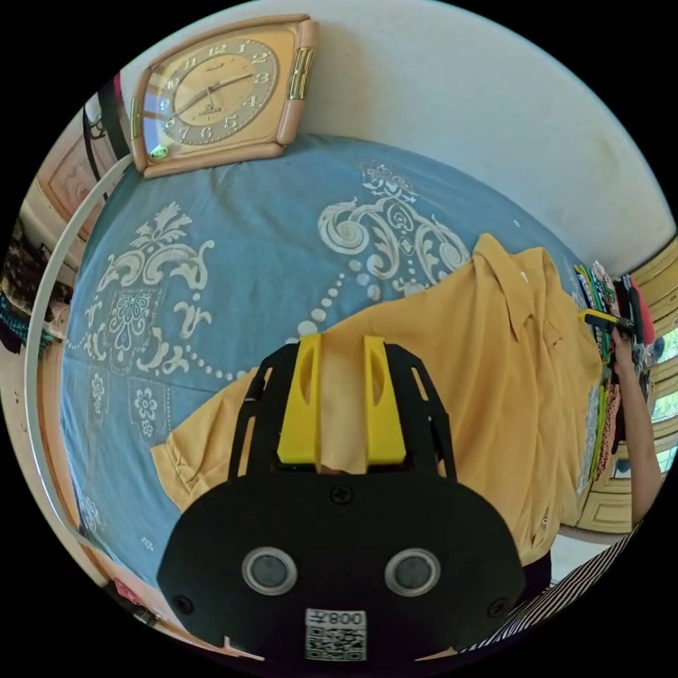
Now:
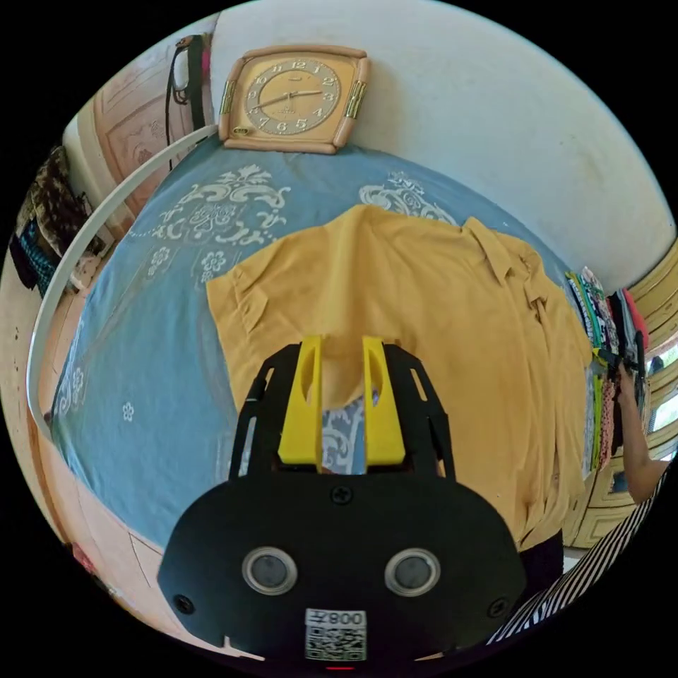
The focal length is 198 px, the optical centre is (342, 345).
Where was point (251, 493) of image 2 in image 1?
on the gripper
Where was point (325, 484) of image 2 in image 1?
on the gripper
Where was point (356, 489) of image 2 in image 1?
on the gripper
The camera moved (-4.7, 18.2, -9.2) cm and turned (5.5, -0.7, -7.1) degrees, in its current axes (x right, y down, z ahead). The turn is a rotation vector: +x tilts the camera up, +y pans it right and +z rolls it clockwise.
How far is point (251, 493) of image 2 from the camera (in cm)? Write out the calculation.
In image 1: it moves with the camera, so can't triangulate
Depth ≈ 4.5 cm
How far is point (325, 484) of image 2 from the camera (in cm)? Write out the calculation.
In image 1: it moves with the camera, so can't triangulate
Depth ≈ 5.0 cm
